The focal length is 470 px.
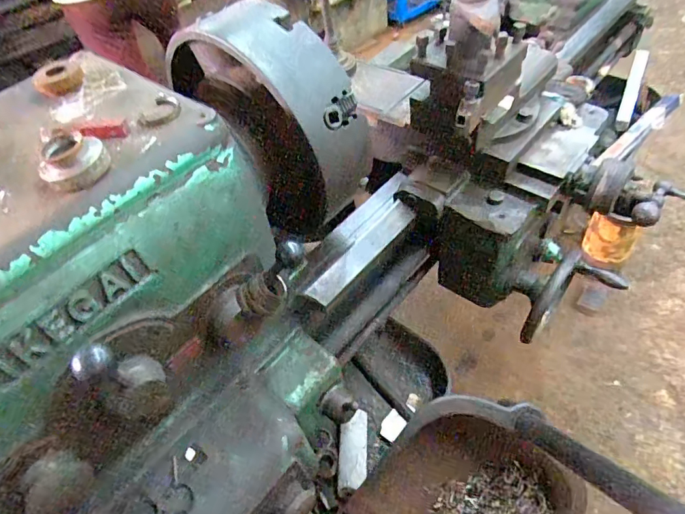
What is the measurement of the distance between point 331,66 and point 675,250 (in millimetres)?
1491

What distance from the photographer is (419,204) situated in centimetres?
72.7

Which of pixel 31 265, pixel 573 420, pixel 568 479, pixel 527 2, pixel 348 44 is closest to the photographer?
pixel 31 265

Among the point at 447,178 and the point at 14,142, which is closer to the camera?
the point at 14,142

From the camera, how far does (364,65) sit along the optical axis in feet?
2.997

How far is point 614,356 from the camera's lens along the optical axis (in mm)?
1315

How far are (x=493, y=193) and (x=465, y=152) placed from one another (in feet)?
0.249

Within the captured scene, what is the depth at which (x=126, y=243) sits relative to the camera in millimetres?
422

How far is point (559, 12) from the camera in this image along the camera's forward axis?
1.058m

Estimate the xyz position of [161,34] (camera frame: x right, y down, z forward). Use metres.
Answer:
(-0.613, -0.755, 1.579)

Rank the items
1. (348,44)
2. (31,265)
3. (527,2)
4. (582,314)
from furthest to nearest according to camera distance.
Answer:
(348,44)
(582,314)
(527,2)
(31,265)

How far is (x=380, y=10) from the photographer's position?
2.484 m

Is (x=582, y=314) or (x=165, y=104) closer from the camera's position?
(x=165, y=104)

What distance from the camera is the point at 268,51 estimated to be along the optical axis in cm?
50.5

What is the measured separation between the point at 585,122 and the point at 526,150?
15.4 cm

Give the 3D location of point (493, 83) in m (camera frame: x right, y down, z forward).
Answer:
(0.208, -0.239, 0.640)

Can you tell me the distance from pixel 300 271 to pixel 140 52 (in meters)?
1.349

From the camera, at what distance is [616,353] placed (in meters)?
1.322

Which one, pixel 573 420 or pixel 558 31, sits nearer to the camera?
pixel 558 31

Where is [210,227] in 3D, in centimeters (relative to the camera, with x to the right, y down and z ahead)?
(-13.8, -3.1, 48.7)

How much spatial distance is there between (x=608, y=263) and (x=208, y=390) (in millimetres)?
1256

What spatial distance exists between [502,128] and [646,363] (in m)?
0.969

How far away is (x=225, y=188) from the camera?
0.484m
